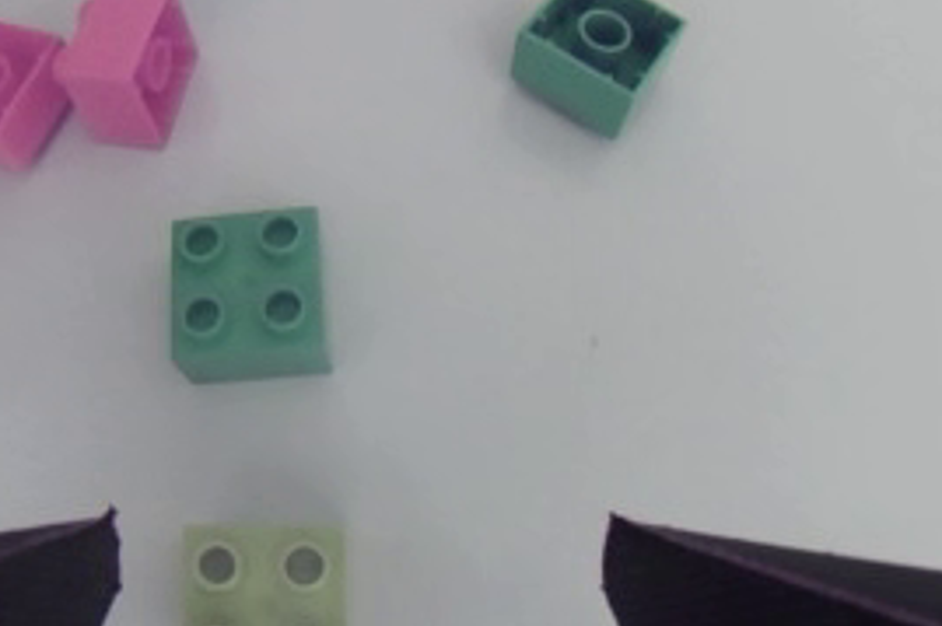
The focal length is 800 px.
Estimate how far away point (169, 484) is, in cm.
16.6
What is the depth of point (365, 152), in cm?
19.0
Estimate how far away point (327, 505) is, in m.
0.164
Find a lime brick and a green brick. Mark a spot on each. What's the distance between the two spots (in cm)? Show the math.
Lime brick: at (267, 603), depth ≈ 13.9 cm
Green brick: at (253, 295), depth ≈ 15.9 cm
Offset in the image plane ≈ 5.7 cm
Depth offset = 15.9 − 13.9 = 2.0 cm
Distance = √(offset in the image plane² + depth offset²) = √(5.7² + 2.0²) = 6.0 cm
